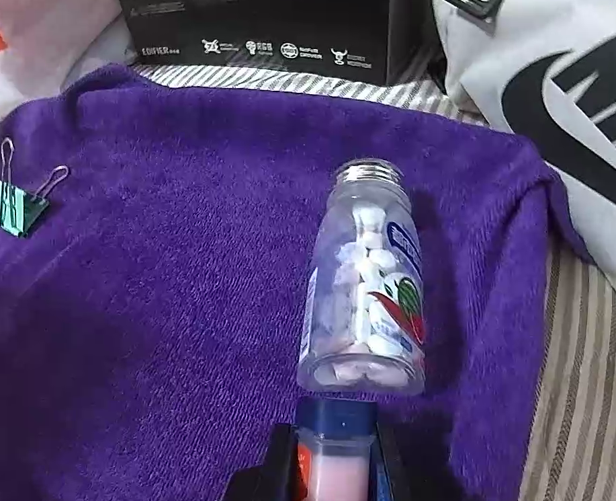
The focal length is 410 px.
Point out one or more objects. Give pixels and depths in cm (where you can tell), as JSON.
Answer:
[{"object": "towel", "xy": [164, 291], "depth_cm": 15.8}, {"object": "clear candy bottle", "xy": [365, 284]}, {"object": "blue cap", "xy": [337, 417], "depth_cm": 9.7}]

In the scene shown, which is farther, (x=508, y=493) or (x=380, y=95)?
(x=380, y=95)

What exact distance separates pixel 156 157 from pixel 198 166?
0.029 metres

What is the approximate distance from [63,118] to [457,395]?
25.8cm

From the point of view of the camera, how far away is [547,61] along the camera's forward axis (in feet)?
0.423

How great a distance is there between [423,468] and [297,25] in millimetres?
245

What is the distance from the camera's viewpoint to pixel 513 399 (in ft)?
0.300

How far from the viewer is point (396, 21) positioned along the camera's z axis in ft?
0.692

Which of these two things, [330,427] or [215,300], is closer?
[330,427]

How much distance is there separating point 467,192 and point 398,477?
0.111m

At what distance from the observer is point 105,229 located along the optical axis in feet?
0.605

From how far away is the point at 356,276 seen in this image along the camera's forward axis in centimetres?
11.6

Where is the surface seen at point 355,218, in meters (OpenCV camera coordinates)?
(0.015, -0.010, 0.129)

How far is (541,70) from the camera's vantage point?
0.433 feet

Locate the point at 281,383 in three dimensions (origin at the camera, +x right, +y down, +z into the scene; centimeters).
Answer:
(-0.9, 4.3, 13.0)

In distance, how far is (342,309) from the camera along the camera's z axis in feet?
0.373

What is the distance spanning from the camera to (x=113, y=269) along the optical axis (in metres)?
0.169

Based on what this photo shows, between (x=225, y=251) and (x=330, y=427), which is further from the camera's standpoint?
(x=225, y=251)
